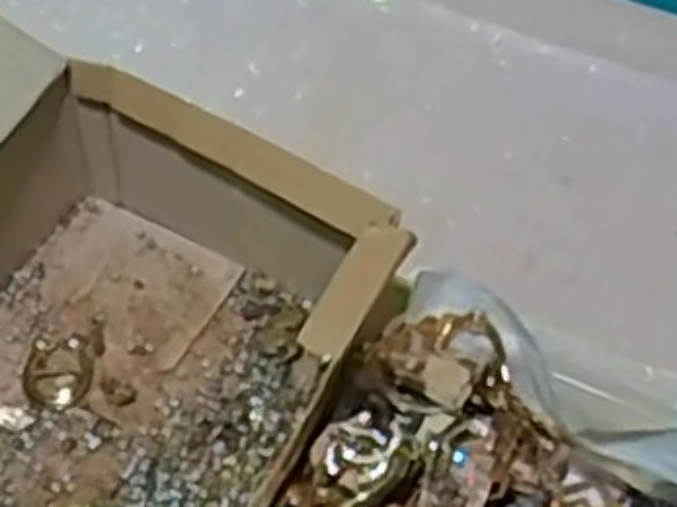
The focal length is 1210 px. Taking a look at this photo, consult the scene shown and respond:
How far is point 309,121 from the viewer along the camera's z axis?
27.93 inches

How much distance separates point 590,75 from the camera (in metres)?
0.70

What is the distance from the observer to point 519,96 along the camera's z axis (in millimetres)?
702

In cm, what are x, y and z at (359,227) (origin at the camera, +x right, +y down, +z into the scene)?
(0.9, -1.2, 54.2)

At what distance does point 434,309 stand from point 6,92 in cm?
22.9

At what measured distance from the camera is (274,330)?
2.014 ft

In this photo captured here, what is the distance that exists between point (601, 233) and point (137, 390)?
262 mm

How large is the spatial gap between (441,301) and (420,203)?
0.504 feet

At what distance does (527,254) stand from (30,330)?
0.27 m

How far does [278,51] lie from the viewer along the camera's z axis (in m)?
0.74

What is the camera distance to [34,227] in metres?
0.66

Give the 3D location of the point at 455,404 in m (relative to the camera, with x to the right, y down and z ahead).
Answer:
(0.050, 0.064, 0.515)

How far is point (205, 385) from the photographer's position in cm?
60.3

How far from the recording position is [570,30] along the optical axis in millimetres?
720

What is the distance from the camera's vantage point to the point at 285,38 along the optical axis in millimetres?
742

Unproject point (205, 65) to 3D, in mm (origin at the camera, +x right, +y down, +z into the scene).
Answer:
(-80, -114, 732)

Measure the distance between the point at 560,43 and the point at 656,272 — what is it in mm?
153
